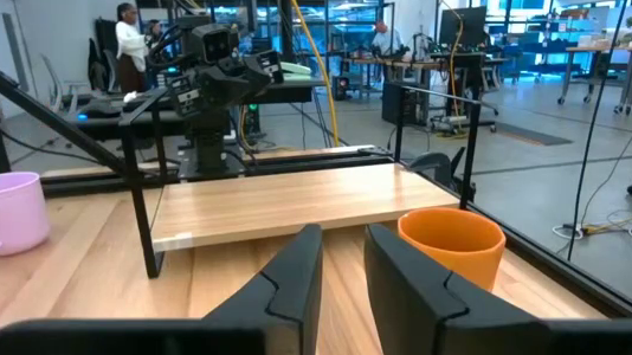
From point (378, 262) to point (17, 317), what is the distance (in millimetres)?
431

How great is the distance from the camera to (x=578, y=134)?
4.20 m

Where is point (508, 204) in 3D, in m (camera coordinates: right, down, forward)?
(1.307, 0.181, 2.611)

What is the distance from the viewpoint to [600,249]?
2090 mm

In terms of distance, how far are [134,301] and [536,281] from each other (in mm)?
432

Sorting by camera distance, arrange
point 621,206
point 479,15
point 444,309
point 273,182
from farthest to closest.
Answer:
point 479,15, point 621,206, point 273,182, point 444,309

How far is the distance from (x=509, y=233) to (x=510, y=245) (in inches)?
0.63

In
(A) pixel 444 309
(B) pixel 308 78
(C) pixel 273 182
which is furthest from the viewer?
(B) pixel 308 78

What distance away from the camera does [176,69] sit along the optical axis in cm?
58.7

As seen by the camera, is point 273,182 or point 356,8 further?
point 356,8

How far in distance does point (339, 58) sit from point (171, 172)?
4.20m

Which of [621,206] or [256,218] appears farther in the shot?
[621,206]

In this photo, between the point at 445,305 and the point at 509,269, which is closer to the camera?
the point at 445,305

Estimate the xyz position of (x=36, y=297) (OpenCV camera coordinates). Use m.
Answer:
(-0.299, 0.128, 0.402)

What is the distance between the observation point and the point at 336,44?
15.104ft

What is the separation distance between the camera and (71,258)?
18.88 inches

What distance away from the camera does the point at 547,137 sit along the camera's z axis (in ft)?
14.29

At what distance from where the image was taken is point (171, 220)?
47.9 cm

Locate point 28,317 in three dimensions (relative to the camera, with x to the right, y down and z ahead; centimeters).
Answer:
(-28.3, 13.8, 37.1)

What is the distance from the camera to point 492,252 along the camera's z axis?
30.3cm

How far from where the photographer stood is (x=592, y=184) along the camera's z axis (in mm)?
2948

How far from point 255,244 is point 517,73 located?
16.844 feet

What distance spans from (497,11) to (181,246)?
5186mm
